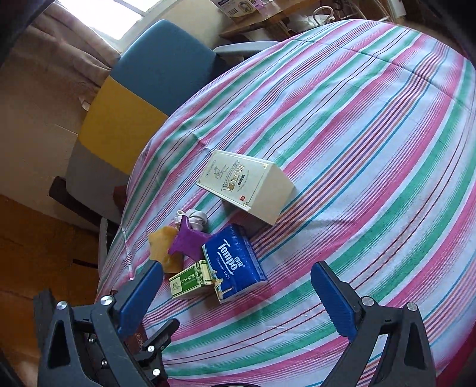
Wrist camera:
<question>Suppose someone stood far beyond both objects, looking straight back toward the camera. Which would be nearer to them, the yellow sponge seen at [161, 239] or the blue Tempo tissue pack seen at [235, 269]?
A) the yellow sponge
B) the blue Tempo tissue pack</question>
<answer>A</answer>
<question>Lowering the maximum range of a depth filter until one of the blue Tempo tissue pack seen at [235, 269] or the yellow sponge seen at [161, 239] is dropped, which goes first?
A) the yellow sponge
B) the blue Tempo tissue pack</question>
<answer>A</answer>
